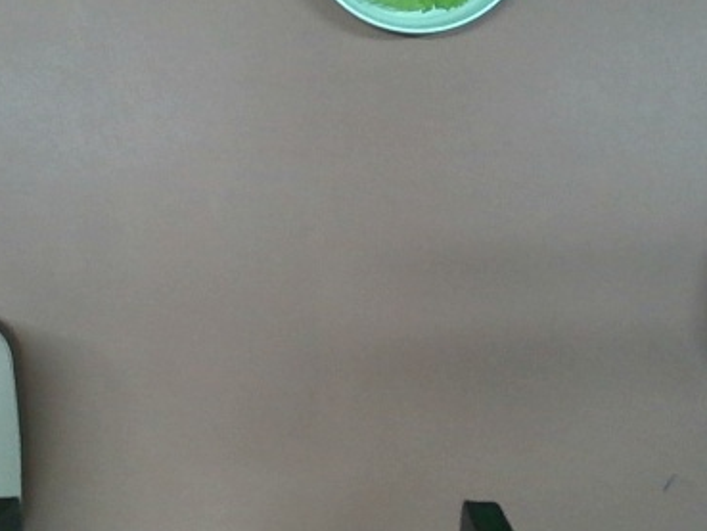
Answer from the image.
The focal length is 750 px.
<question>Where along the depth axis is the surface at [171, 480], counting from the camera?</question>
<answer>roughly 0.671 m</answer>
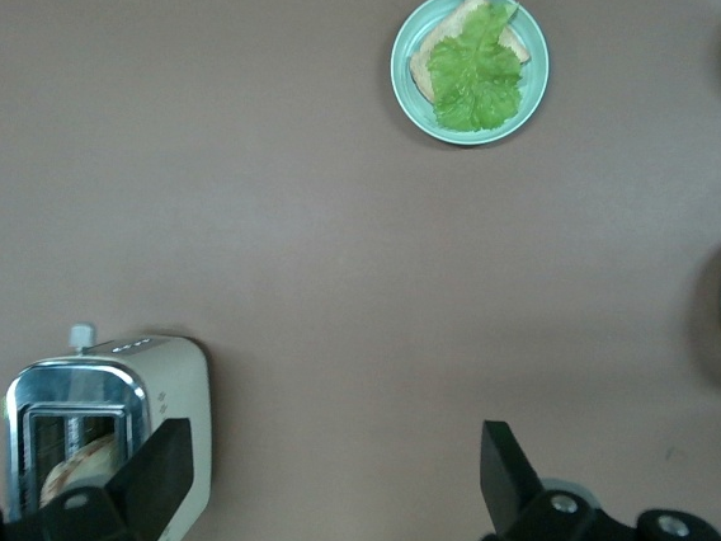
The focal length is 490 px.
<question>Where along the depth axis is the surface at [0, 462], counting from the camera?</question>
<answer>roughly 0.687 m</answer>
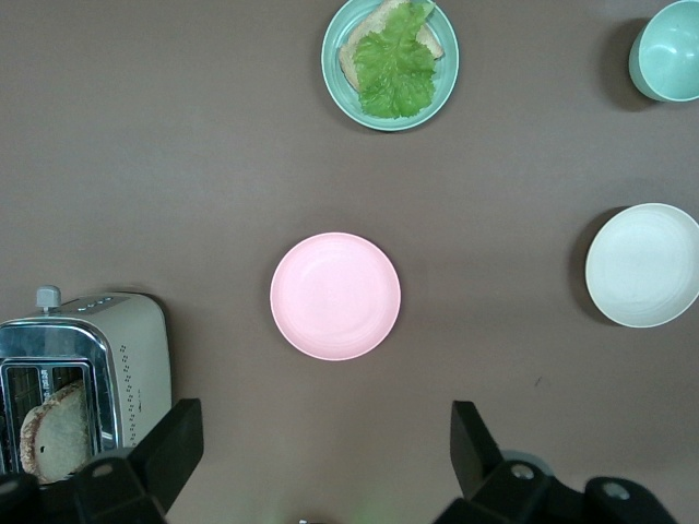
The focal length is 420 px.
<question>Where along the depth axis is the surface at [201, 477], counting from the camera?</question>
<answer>roughly 0.704 m</answer>
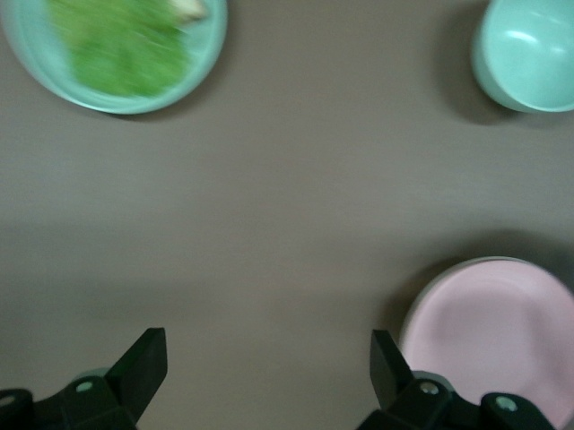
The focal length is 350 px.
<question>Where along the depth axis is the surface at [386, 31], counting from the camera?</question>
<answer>roughly 0.364 m</answer>
